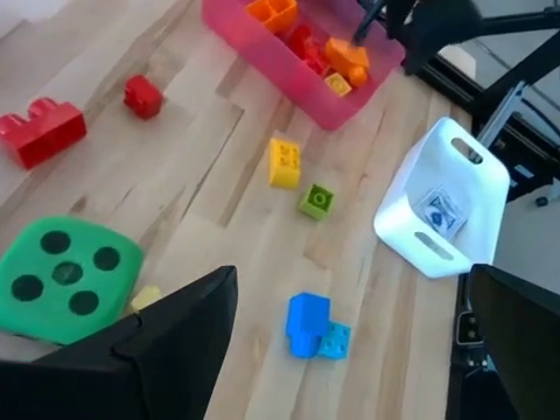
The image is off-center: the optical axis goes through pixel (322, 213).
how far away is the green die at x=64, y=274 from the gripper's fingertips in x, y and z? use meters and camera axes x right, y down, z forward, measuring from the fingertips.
(-0.181, 0.022, 0.139)
